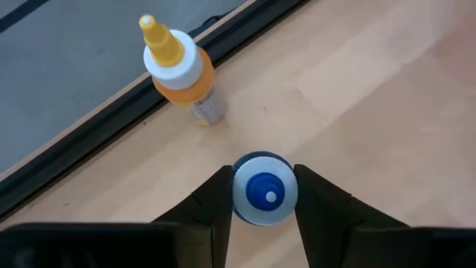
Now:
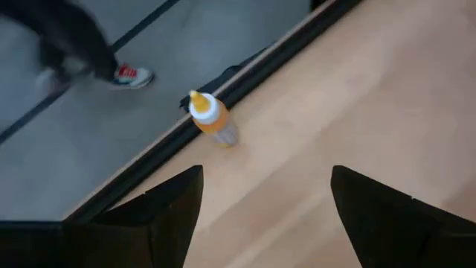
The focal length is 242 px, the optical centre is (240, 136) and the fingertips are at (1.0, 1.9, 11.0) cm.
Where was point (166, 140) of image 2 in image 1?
[107, 112]
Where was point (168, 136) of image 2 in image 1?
[111, 105]
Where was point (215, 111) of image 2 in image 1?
[193, 65]
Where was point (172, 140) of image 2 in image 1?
[116, 112]
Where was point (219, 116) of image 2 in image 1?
[199, 75]
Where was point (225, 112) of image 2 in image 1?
[210, 70]
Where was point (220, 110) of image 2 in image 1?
[202, 65]
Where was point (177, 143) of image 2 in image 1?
[124, 118]
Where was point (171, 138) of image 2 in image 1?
[116, 109]
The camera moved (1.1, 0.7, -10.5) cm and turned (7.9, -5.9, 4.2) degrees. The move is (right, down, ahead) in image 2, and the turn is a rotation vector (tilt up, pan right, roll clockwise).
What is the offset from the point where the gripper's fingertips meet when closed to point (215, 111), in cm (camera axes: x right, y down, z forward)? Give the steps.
In image 1: (193, 65)
Lens distortion: small
Corrected for the turn = (193, 65) rotated by (-7.9, 5.9, -4.2) degrees = (216, 103)
Shift in y = 103 - 111 = -8 px, too small to triangulate
Estimated depth: about 23.4 cm
Right of the camera = (x - centre x) * depth / focal length = (215 - 240) * 23.4 / 242 = -2.4 cm
Down from the camera = (y - centre y) * depth / focal length = (111 - 136) * 23.4 / 242 = -2.4 cm
From the fingertips = (right, down, depth) - fingertips = (-2.4, -2.4, 23.4) - (1.0, 1.9, 11.0) = (-3.4, -4.3, 12.4) cm
Is that point where the fingertips would close? no
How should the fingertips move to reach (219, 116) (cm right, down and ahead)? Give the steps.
In image 1: (199, 75)
Lens distortion: small
Corrected for the turn = (199, 75) rotated by (-7.9, 5.9, -4.2) degrees = (222, 112)
Shift in y = 112 - 116 = -4 px, too small to triangulate
Estimated depth: about 24.1 cm
Right of the camera = (x - centre x) * depth / focal length = (219 - 240) * 24.1 / 242 = -2.1 cm
Down from the camera = (y - centre y) * depth / focal length = (116 - 136) * 24.1 / 242 = -2.0 cm
From the fingertips = (right, down, depth) - fingertips = (-2.1, -2.0, 24.1) - (1.0, 1.9, 11.0) = (-3.1, -3.9, 13.1) cm
Is that point where the fingertips would close? no
